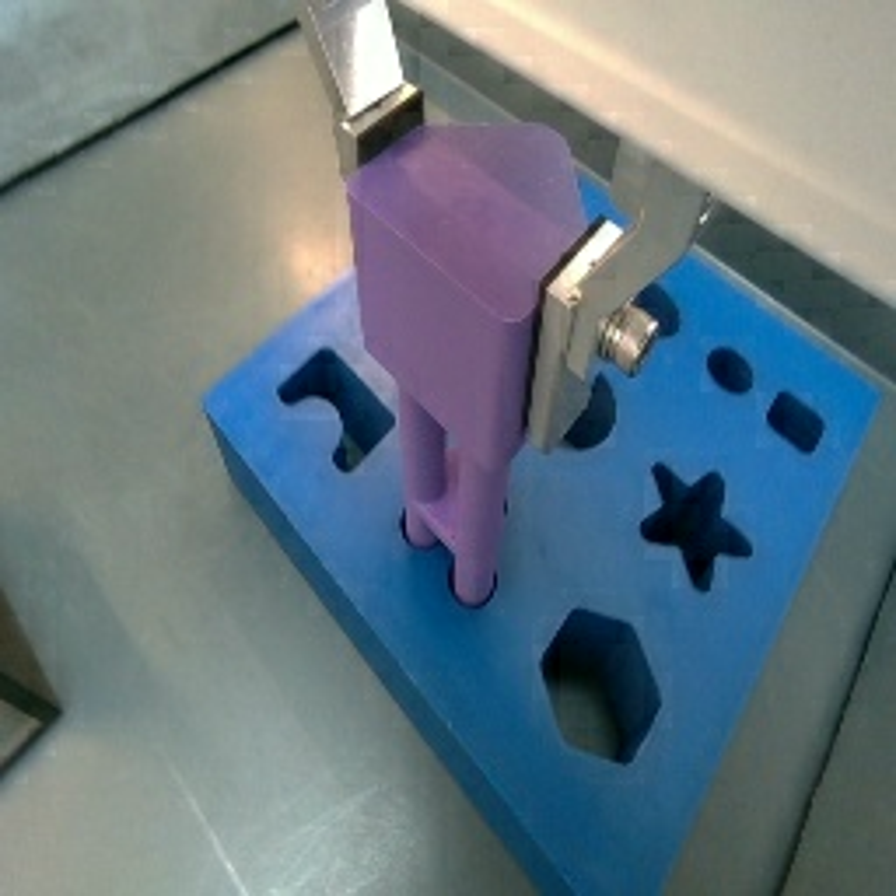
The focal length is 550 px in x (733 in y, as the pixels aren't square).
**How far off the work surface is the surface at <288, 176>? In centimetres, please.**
0.0

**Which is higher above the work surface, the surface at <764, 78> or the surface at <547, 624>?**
surface at <764, 78>

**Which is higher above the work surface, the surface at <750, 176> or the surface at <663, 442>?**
surface at <750, 176>

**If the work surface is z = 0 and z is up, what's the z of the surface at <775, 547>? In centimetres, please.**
4.9

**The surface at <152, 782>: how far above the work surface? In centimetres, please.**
0.0

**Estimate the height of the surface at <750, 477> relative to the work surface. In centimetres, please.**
4.9

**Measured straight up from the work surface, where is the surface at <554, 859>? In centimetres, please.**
5.0

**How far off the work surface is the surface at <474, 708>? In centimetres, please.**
4.9

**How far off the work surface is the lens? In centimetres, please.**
24.0

